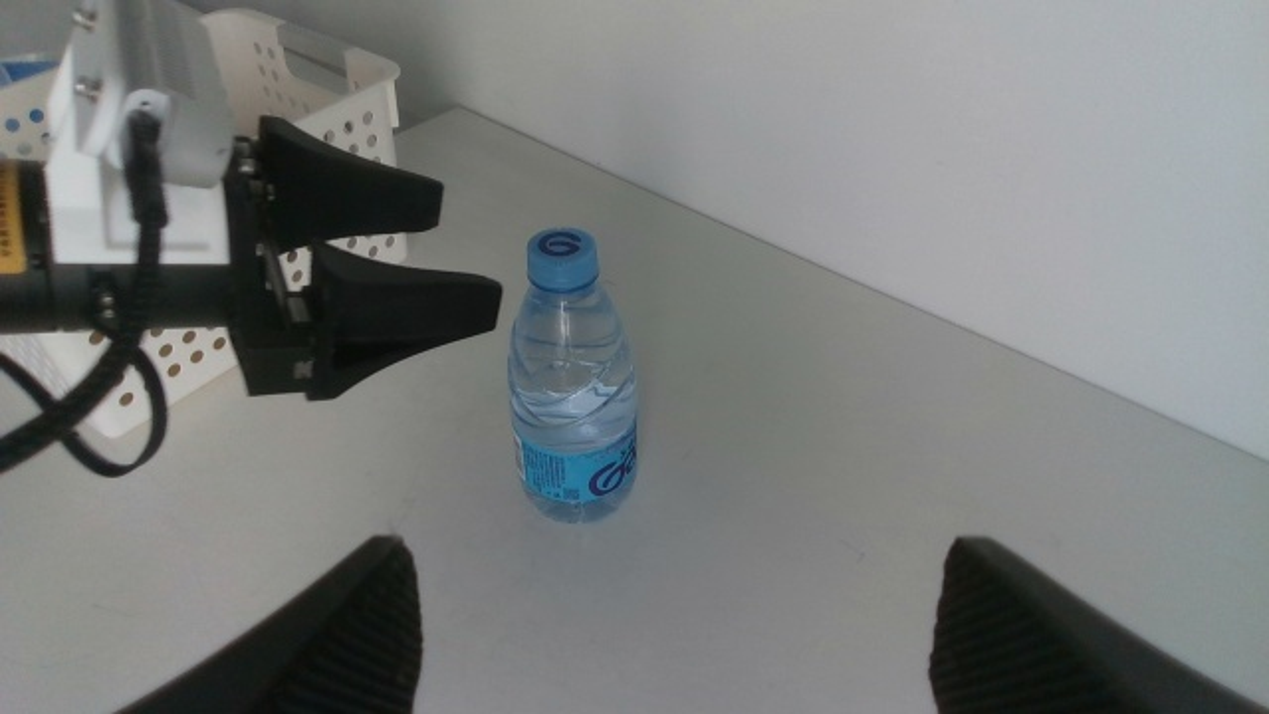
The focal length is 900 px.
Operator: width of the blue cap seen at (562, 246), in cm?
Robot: 3.0 cm
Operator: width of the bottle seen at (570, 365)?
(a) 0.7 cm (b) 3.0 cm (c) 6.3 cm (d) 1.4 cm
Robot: c
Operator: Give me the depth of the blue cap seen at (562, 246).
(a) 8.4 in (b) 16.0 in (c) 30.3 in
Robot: b
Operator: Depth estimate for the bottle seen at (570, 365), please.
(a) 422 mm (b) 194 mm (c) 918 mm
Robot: a
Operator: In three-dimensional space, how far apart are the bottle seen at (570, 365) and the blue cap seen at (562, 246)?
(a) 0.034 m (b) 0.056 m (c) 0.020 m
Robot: b
